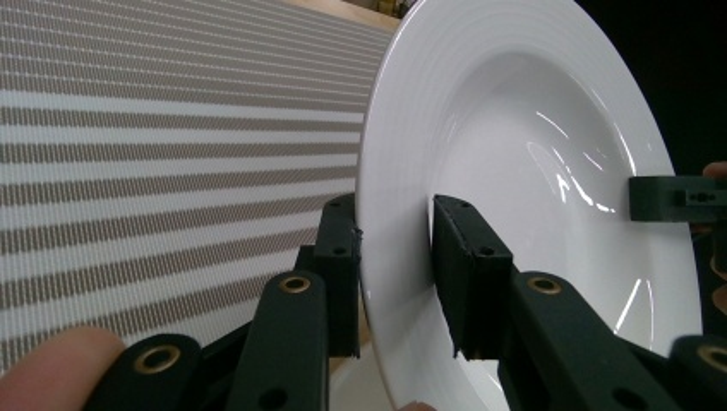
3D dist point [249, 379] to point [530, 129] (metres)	0.167
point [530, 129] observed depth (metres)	0.175
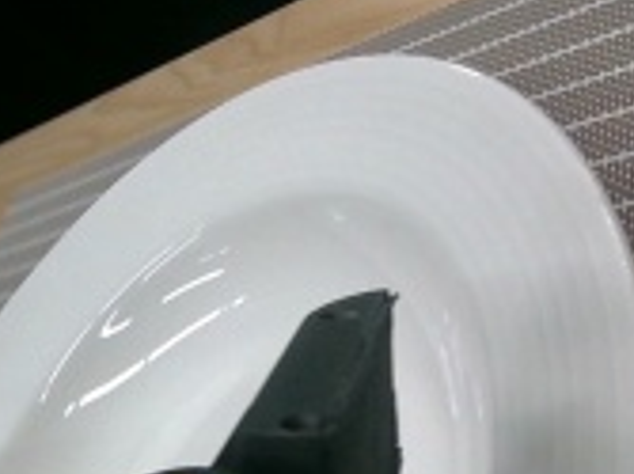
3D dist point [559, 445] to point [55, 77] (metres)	0.962
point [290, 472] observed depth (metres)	0.072
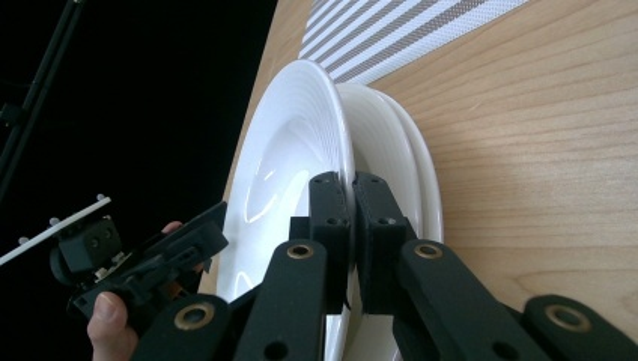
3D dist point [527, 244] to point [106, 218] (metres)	0.304
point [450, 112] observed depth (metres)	0.178
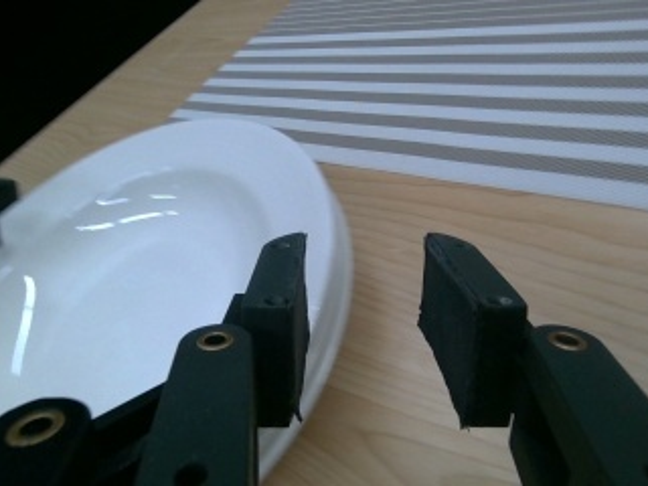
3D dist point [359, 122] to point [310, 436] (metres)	0.193
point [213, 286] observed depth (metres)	0.214
